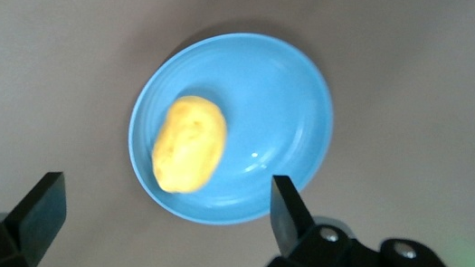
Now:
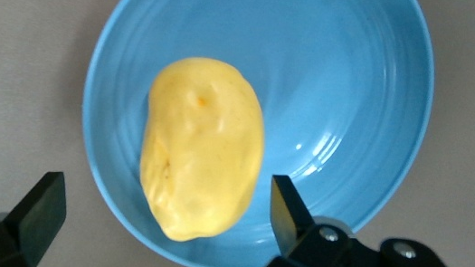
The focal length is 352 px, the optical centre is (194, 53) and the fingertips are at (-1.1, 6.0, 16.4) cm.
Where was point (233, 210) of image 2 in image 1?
[199, 181]
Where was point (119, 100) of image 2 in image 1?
[151, 104]
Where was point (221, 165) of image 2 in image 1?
[199, 156]
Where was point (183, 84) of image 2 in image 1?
[188, 111]
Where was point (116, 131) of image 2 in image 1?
[143, 123]
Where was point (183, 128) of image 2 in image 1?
[183, 134]
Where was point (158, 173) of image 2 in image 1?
[166, 153]
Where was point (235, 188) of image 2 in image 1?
[202, 170]
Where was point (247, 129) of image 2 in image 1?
[215, 141]
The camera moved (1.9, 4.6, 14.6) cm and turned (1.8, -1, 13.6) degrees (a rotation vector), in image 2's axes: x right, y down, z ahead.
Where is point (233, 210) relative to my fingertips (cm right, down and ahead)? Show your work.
Match in image 1: (199, 181)
Lens distortion: small
Corrected for the turn = (199, 181) rotated by (-1.8, 1, -13.6) degrees = (237, 188)
Shift in y = 188 − 210 = -22 px
Pixels from centre = 188 − 53 = 135 px
Depth = (focal length × move down − pixels from centre × move ahead) ÷ shift = (352 × 4.6 − 135 × 14.6) ÷ (-22) = (1619.2 − 1971) ÷ (-22) = -351.8 ÷ (-22) = 16.0 cm
Right of the camera = (x − centre x) × depth ÷ focal length = (233 − 194) × 16.0 ÷ 352 = 1.8 cm
Down from the camera = (y − centre y) × depth ÷ focal length = (210 − 53) × 16.0 ÷ 352 = 7.1 cm
From the fingertips = (right, down, depth) − fingertips = (1.8, 7.1, 16.0) − (-1.1, 6.0, 16.4) = (2.9, 1.1, -0.4) cm
Between the fingers? maybe
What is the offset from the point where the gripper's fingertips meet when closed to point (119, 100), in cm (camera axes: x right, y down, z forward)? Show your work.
Match in image 1: (151, 104)
Lens distortion: small
Corrected for the turn = (151, 104) rotated by (-1.8, 1, -13.6) degrees = (171, 123)
Shift in x = 171 − 119 = 52 px
Pixels from centre = 171 − 194 = -23 px
Depth = (focal length × move right − pixels from centre × move ahead) ÷ shift = (352 × 1.9 − (-23) × 14.6) ÷ 52 = (668.8 − (-335.8)) ÷ 52 = 1004.6 ÷ 52 = 19.3 cm
Right of the camera = (x − centre x) × depth ÷ focal length = (119 − 194) × 19.3 ÷ 352 = -4.1 cm
Down from the camera = (y − centre y) × depth ÷ focal length = (100 − 53) × 19.3 ÷ 352 = 2.6 cm
From the fingertips = (right, down, depth) − fingertips = (-4.1, 2.6, 19.3) − (-1.1, 6.0, 16.4) = (-3.0, -3.4, 2.9) cm
Between the fingers? no
